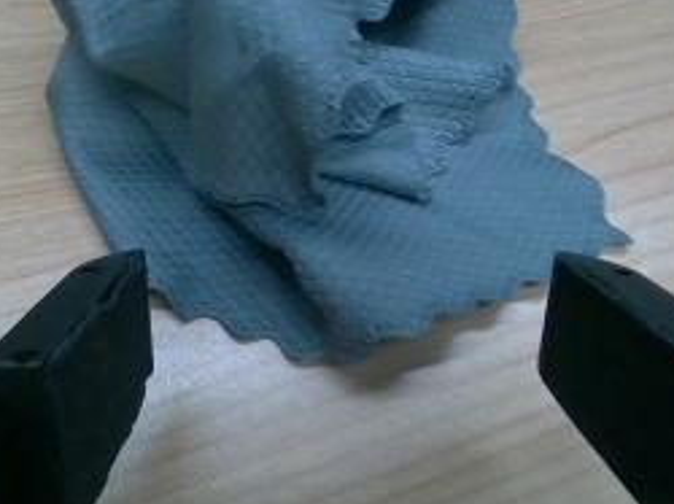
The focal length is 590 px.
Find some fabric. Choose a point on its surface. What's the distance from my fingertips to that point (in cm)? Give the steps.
Where the fingertips would meet: pixel (341, 295), depth ≈ 11.4 cm
Fabric: pixel (300, 136), depth ≈ 11.1 cm
Ahead = object depth - fingertip depth = 11.1 - 11.4 = -0.3 cm
Right of the fingertips ≈ -0.8 cm
Down from the fingertips ≈ -3.0 cm
Distance = sqrt(ahead^2 + right^2 + down^2) = sqrt((-0.3)^2 + (-0.8)^2 + (-3.0)^2) = 3.1 cm
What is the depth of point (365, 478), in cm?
11.0
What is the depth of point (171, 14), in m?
0.127
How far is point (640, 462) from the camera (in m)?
0.074
